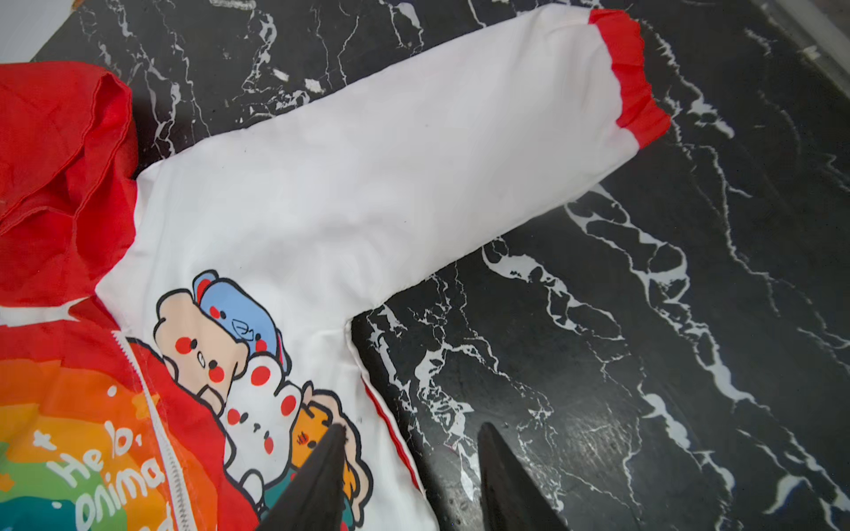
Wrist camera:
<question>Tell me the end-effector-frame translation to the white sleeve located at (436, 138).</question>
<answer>right by 1.4 centimetres; up by 7.2 centimetres; forward by 15.3 centimetres</answer>
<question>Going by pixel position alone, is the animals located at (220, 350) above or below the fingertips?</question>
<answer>above</answer>
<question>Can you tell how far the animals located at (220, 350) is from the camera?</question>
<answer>21.6 centimetres</answer>
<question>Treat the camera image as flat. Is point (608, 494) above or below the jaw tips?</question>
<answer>below</answer>
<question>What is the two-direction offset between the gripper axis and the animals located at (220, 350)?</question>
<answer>left by 14.1 centimetres; down by 5.8 centimetres</answer>
